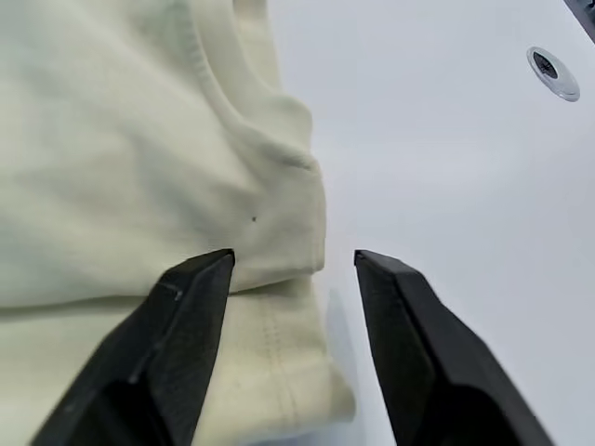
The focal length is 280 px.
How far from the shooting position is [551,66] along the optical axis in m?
0.241

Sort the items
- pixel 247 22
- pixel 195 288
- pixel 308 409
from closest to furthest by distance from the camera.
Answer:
pixel 195 288 → pixel 308 409 → pixel 247 22

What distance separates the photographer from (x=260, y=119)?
0.109m

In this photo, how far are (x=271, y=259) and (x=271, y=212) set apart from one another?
0.74 inches

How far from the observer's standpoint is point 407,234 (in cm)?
11.7

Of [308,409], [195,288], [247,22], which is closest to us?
[195,288]

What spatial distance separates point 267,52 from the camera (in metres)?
0.125

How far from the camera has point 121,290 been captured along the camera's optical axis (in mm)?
94

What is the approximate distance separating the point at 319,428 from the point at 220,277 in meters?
0.059

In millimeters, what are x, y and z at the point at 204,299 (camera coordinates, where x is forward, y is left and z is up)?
(73, 24, -16)

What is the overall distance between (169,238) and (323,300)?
2.38 inches

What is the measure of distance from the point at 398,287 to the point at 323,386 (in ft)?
0.173

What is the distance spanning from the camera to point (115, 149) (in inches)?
3.99

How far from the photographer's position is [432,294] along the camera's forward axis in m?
0.066

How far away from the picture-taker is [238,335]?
3.76 inches

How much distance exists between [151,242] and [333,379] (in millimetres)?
82

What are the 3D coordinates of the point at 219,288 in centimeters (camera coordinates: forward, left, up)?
(8.4, 2.3, -1.5)

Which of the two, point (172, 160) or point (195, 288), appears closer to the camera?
point (195, 288)

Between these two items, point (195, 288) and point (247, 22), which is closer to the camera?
point (195, 288)

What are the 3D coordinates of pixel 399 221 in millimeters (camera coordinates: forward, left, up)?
(117, -43, 7)

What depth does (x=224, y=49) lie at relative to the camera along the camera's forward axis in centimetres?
11.8

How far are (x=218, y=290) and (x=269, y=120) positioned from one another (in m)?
0.068
